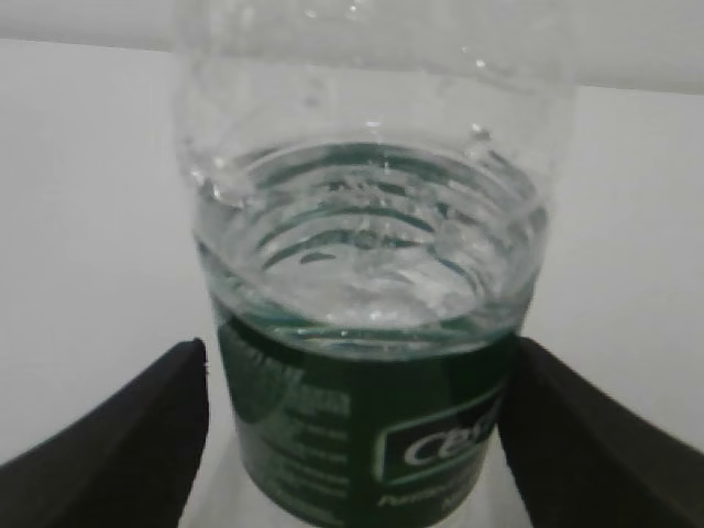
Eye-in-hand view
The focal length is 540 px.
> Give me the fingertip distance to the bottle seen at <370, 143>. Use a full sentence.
Measured at the fingertips, my distance to the bottle seen at <370, 143> is 193 millimetres.
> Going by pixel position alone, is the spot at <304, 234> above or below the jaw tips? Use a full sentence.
The spot at <304, 234> appears above the jaw tips in the image.
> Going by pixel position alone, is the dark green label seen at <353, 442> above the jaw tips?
No.
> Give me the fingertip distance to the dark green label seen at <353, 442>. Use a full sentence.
Measured at the fingertips, my distance to the dark green label seen at <353, 442> is 33 millimetres.
